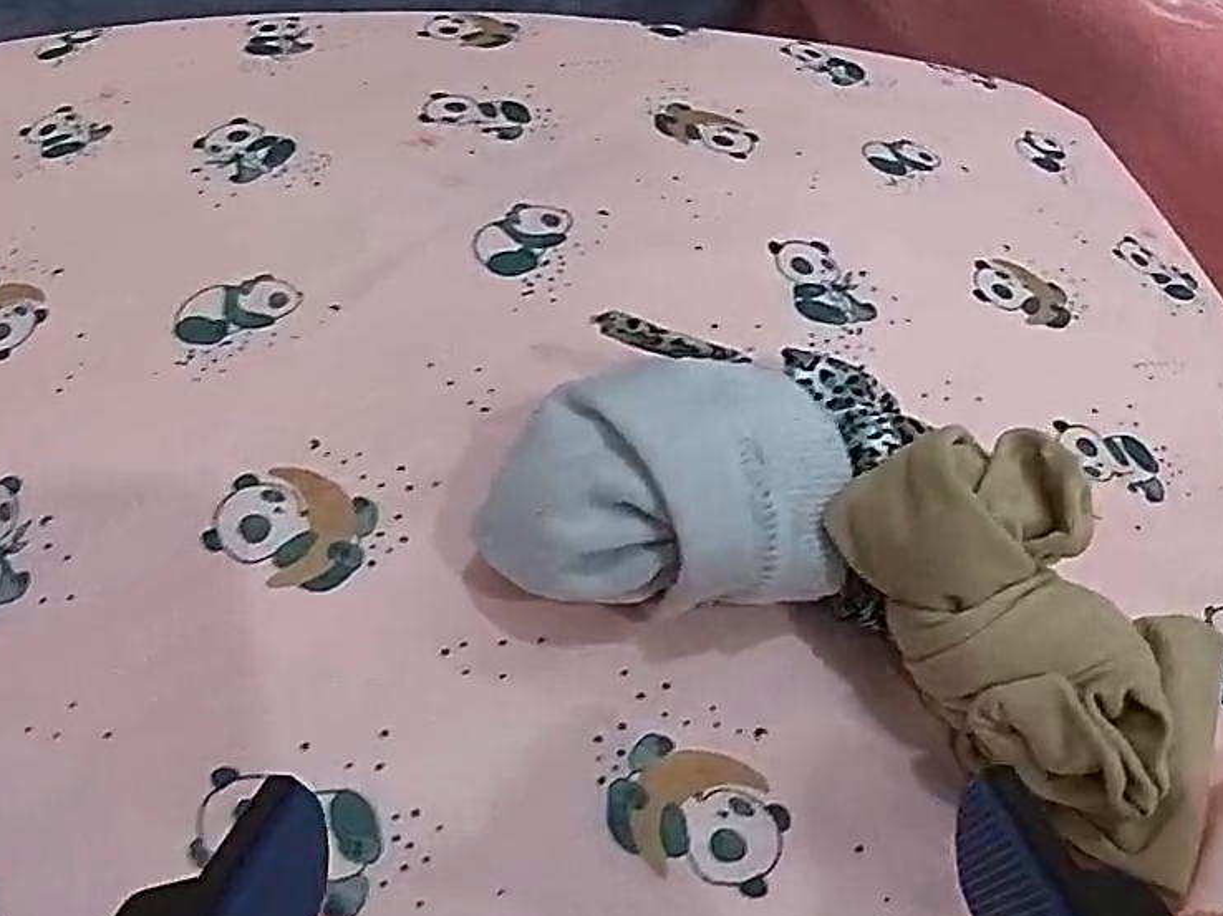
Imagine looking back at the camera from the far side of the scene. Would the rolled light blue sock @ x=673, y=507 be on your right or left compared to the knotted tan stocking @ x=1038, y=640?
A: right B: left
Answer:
A: right
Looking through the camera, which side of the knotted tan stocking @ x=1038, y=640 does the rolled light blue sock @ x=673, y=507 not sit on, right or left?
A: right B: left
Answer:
A: right
